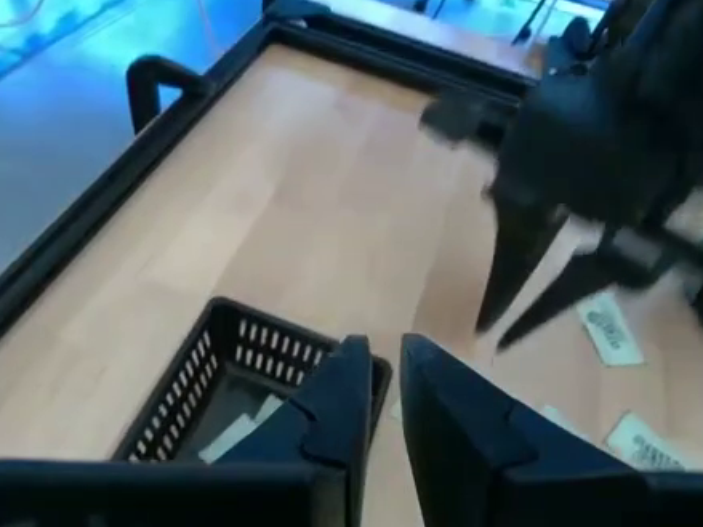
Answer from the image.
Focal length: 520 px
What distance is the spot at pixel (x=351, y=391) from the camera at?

76 mm

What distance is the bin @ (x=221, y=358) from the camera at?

321 mm

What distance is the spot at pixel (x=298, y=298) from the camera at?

375 mm

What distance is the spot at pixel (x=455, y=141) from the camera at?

258 mm

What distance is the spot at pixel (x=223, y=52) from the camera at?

520 mm

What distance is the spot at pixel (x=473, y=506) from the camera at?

64 mm

